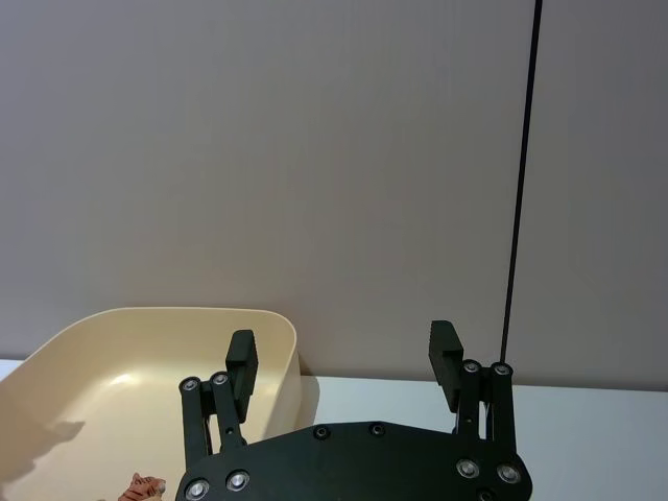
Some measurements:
Input: farther from camera: the spot at pixel [79, 442] or the spot at pixel [577, 265]?
Output: spot at pixel [79, 442]
Input: Need the farther of the spot at pixel [573, 209] and the box seen at [156, 344] from the camera.
Output: box seen at [156, 344]
Input: please estimate depth for the spot at pixel [376, 476]
Report lengths in centimeters.
Output: 10.0
Input: Note to self: check how much farther the spot at pixel [116, 398] is from the camera than the spot at pixel [509, 432]. Report lengths in centimeters.
Output: 29.6
Input: What's the distance from my viewpoint to the spot at pixel [106, 18]? Report lengths in centimeters.
Output: 28.0
Input: Determine the distance from the box seen at [156, 344] to the spot at pixel [79, 442]. Report lengths in centimeters.
Output: 10.7
Input: Based on this photo, what's the distance between the spot at pixel [376, 476] and the spot at pixel [573, 209]? Report lengths in centimeters.
Output: 26.2
